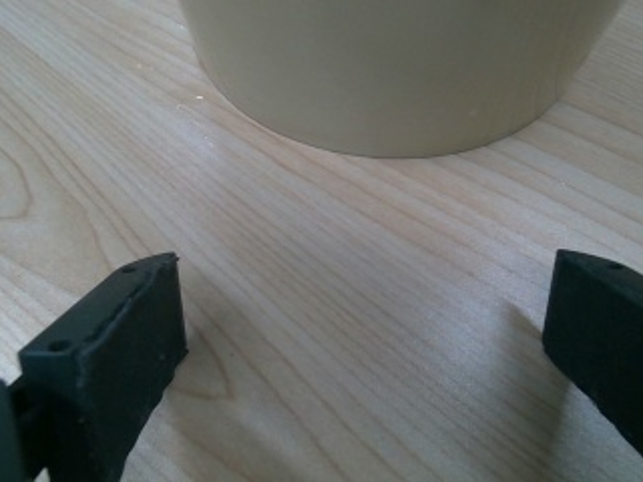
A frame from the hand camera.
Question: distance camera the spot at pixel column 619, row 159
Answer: 12.5 cm

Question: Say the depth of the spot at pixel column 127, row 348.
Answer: 6.5 cm

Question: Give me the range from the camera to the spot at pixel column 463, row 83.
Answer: 10.2 cm

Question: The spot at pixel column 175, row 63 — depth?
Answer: 14.5 cm

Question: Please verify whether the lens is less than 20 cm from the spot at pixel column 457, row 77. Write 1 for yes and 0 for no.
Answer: 1

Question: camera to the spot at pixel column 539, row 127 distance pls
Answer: 13.1 cm

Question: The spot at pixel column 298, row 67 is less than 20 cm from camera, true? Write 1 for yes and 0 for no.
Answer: 1

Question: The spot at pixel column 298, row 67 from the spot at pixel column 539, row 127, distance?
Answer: 7.7 cm

